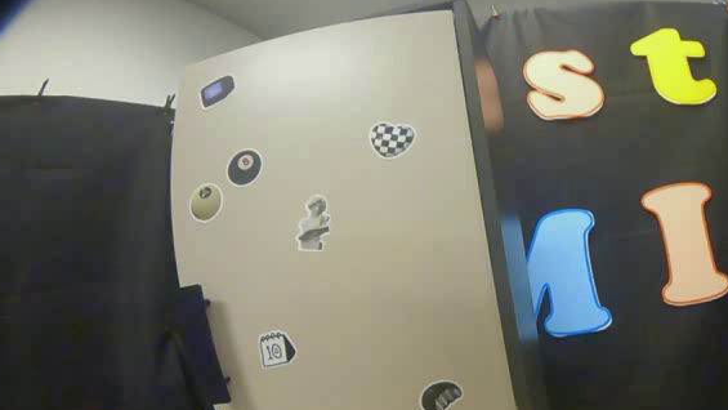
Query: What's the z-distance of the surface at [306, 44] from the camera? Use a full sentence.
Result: The surface at [306, 44] sits 50.5 cm from the camera.
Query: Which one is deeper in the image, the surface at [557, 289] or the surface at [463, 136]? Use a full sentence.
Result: Of the surface at [463, 136] and the surface at [557, 289], the one sitting further away is the surface at [557, 289].
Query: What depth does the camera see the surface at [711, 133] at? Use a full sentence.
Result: The distance from the camera to the surface at [711, 133] is 71.7 cm.
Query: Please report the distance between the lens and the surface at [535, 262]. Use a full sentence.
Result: The surface at [535, 262] sits 80.1 cm from the camera.
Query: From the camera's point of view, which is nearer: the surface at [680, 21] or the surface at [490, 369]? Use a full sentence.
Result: Looking at the surface at [680, 21] and the surface at [490, 369], the camera sits closer to the surface at [490, 369].
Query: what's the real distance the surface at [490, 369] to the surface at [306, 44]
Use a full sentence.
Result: Measured point to point, the surface at [490, 369] and the surface at [306, 44] are 50.1 cm apart.
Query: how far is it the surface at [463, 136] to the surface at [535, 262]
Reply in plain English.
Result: Straight-line distance, the surface at [463, 136] to the surface at [535, 262]: 49.4 cm.
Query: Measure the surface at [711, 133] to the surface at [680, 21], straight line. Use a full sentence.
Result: The surface at [711, 133] and the surface at [680, 21] sit about 44.3 cm from each other.
